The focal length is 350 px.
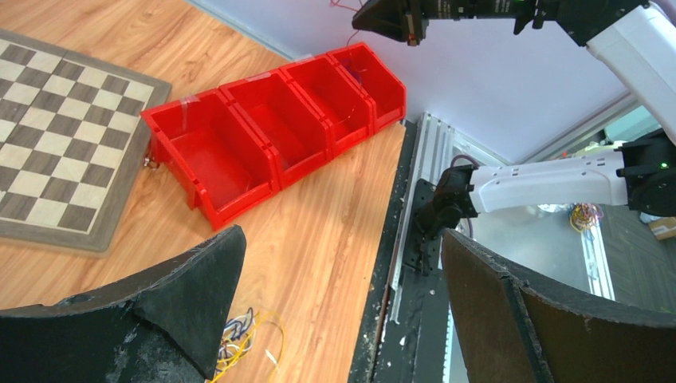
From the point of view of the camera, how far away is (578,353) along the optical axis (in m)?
0.063

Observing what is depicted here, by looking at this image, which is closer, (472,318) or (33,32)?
(472,318)

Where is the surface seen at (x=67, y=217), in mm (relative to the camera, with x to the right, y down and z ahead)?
(-332, 27, 409)

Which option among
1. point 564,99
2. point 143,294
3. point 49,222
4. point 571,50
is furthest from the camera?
point 564,99

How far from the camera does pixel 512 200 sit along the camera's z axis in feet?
1.707

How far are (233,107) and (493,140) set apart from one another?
0.648 meters

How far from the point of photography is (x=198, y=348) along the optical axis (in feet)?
0.336

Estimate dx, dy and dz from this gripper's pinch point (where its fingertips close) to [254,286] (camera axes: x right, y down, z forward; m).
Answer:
(-0.126, 0.113, 0.338)

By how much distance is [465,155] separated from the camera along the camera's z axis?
0.838m

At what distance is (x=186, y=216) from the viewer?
0.493 meters

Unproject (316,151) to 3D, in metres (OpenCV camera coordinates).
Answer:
(-0.049, -0.078, 0.616)

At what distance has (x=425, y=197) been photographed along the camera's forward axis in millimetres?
701

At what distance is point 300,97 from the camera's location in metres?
0.585

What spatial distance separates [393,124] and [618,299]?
2328 mm

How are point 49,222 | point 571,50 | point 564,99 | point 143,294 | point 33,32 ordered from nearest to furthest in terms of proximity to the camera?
point 143,294, point 49,222, point 33,32, point 571,50, point 564,99

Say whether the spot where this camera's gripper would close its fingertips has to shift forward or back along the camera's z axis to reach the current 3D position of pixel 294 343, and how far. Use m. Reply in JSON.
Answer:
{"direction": "forward", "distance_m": 0.327}

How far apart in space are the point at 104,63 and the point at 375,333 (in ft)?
1.926

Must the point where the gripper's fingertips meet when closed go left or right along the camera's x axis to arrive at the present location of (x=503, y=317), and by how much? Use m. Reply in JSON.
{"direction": "right", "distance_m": 0.044}

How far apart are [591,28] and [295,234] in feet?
1.470

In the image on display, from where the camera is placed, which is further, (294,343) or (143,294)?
(294,343)

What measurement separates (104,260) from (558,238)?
0.919 m

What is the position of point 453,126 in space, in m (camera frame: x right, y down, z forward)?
(0.275, -0.172, 0.865)

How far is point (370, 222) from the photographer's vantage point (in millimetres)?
627

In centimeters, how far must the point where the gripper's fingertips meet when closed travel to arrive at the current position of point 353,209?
47.6

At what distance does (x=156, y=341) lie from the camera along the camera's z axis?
79 millimetres

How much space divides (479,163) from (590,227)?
0.362 meters

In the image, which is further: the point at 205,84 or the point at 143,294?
the point at 205,84
